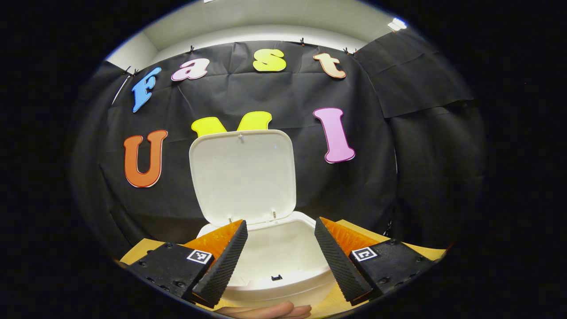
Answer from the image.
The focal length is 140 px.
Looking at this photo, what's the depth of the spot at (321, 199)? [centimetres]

around 65.8cm

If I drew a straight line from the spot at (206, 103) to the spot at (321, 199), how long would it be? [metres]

around 0.736m

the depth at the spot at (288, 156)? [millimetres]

around 255mm

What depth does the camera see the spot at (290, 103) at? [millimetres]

around 616mm

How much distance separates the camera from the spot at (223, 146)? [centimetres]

around 21.6cm

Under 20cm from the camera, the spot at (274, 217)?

no

